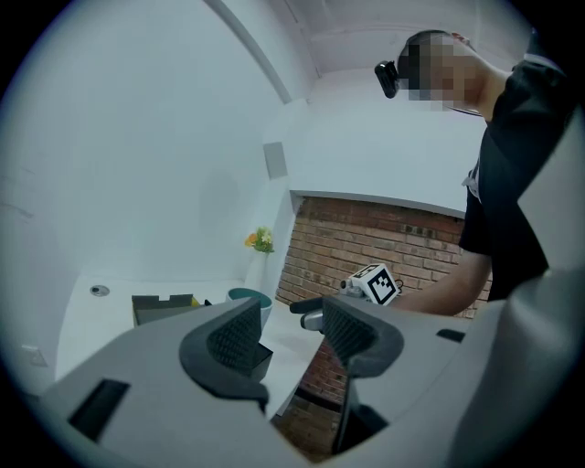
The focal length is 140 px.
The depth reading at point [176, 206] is 46 centimetres.
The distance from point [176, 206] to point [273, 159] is 60 centimetres.
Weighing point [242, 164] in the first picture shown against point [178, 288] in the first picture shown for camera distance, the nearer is point [178, 288] in the first picture shown.
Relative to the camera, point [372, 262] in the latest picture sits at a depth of 70 centimetres.
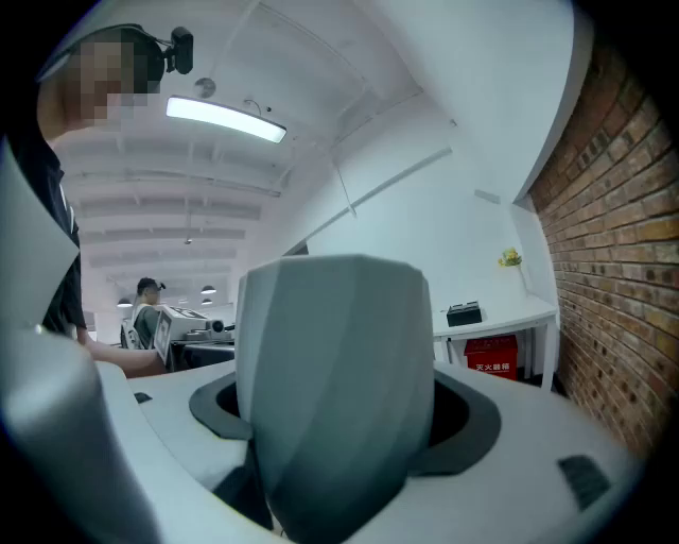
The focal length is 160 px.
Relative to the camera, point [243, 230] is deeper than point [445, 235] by 326 centimetres.
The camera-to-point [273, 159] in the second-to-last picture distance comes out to 79 centimetres.
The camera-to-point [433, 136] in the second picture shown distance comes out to 110 centimetres.
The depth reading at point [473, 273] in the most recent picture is 111 centimetres.
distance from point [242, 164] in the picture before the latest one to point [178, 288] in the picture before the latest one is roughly 69 centimetres
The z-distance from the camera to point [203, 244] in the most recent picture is 428 centimetres.
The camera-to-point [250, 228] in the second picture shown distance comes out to 427 centimetres.
